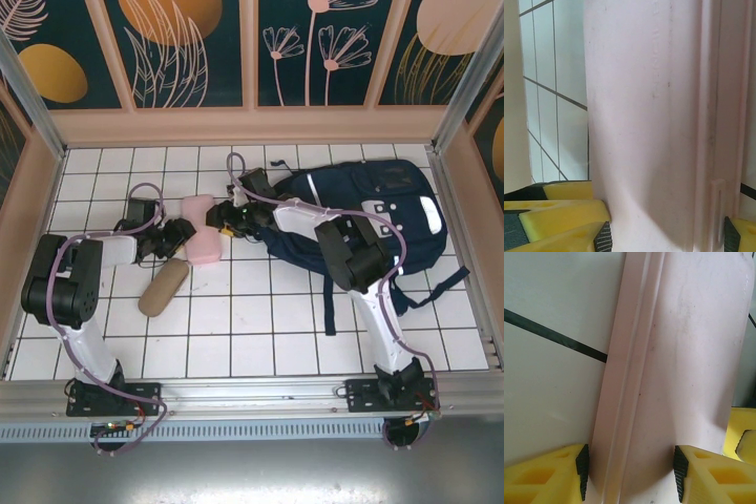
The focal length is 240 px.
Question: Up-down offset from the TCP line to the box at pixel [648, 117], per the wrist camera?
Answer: up: 39 millimetres

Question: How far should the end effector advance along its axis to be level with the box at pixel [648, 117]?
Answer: about 23 millimetres

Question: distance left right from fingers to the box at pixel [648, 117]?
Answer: left: 7 millimetres

